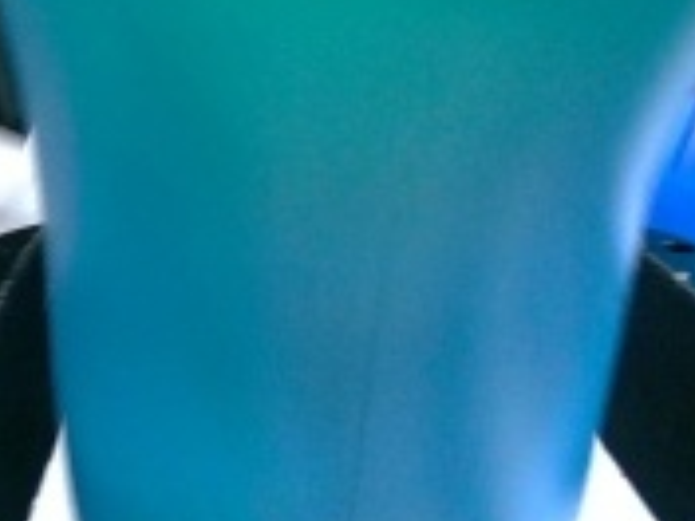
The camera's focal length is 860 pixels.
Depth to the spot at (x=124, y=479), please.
about 7.5 centimetres
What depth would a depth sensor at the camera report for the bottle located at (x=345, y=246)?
about 6.2 centimetres
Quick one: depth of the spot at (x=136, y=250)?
about 6.3 centimetres
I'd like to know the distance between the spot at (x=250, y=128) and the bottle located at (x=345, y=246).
about 1.1 centimetres
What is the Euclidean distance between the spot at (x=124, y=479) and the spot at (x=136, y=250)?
about 2.4 centimetres
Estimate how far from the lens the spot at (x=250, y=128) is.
about 5.6 centimetres
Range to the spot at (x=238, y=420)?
about 6.9 centimetres
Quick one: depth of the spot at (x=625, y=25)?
about 5.8 centimetres
